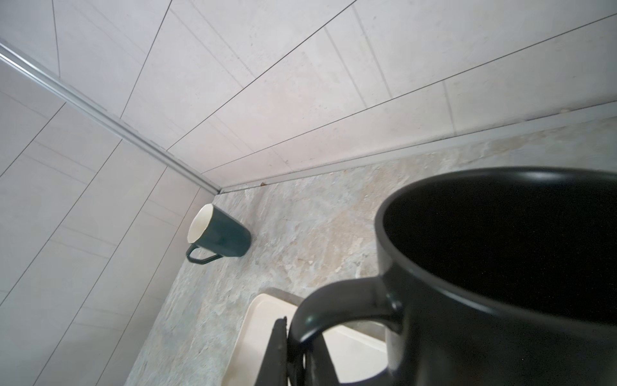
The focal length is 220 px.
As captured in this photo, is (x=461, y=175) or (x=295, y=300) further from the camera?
(x=295, y=300)

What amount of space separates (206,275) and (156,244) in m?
0.266

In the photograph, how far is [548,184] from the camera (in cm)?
8.2

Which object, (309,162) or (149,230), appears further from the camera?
(149,230)

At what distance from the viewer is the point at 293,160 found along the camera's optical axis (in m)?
0.510

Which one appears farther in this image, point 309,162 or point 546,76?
point 309,162

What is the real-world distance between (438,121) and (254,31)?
0.918 ft

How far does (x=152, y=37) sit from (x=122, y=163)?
0.431 m

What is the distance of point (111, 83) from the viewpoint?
0.485 meters

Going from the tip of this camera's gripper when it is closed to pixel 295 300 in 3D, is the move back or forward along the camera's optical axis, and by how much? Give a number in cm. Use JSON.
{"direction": "forward", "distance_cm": 24.6}

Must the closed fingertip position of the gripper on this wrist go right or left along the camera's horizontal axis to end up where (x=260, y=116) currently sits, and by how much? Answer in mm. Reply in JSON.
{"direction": "left", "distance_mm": 72}

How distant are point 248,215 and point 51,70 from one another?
0.563 m

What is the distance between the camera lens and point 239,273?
46.6 centimetres

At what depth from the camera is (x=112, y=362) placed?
23.92 inches

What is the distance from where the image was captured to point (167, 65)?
388mm

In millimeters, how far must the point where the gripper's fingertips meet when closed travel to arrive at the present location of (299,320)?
25

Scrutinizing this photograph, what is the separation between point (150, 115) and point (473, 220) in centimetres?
67.8

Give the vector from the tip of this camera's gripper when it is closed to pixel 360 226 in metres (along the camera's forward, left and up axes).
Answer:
(0.230, -0.096, 0.023)

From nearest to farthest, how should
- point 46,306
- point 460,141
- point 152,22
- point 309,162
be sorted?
point 460,141 → point 152,22 → point 309,162 → point 46,306

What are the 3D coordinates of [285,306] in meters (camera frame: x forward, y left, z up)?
(0.338, 0.018, -0.143)

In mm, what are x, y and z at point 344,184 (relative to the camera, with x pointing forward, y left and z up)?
(386, -84, 38)

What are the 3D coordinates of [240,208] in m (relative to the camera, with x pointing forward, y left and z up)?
(0.602, 0.158, -0.002)

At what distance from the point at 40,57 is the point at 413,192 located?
2.611ft

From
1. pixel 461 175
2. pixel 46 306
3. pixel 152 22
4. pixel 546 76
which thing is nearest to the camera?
pixel 461 175

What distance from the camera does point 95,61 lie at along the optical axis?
0.437 metres

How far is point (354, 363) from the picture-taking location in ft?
0.798

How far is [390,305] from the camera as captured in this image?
6.6 cm
